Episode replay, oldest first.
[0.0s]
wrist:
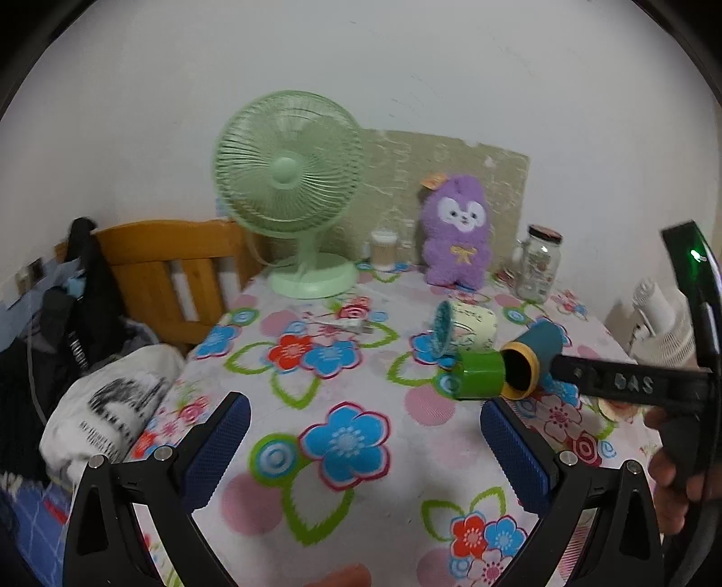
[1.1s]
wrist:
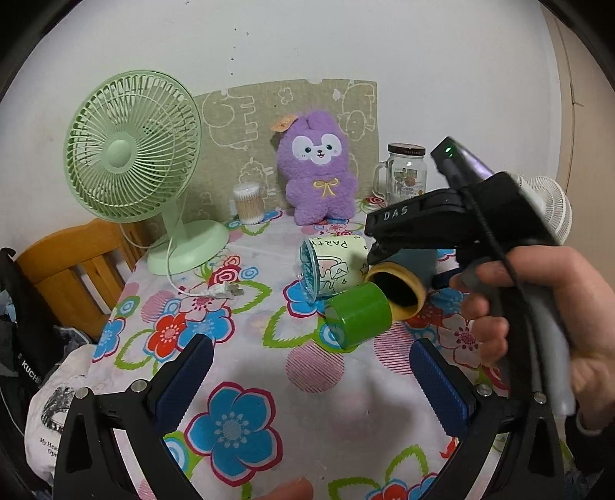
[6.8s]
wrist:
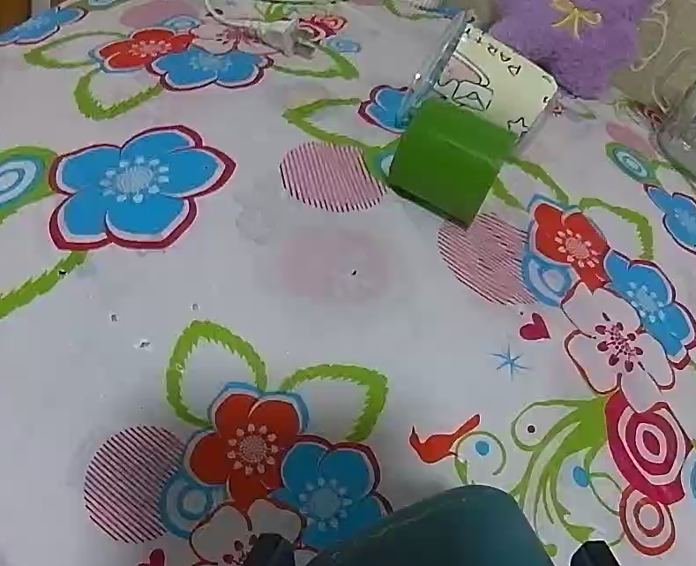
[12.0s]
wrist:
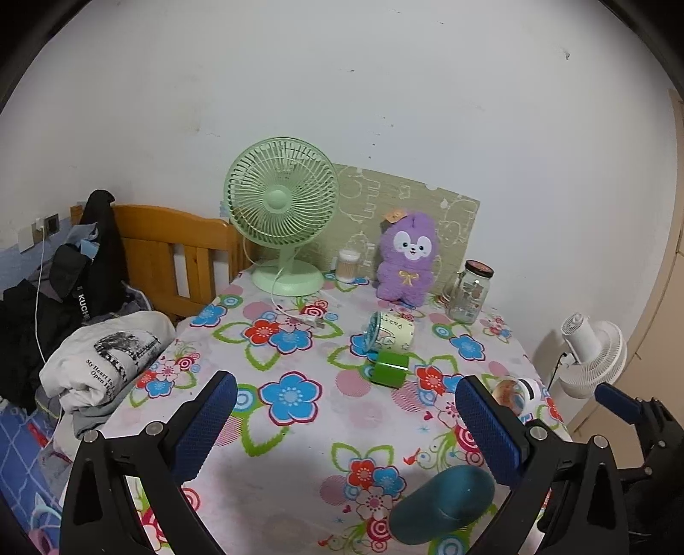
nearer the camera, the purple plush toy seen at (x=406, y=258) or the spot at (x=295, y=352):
spot at (x=295, y=352)
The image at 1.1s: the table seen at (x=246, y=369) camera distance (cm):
20.5
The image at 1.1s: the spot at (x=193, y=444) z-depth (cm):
14.0
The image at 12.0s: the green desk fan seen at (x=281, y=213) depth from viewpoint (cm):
43.8
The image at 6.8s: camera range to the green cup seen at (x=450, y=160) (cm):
23.9
